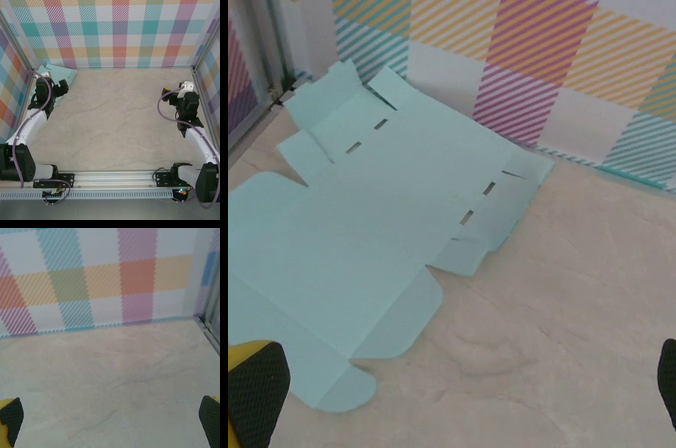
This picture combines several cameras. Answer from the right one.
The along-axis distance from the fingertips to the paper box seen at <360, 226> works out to 9.9 in.
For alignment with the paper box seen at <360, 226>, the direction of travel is left.
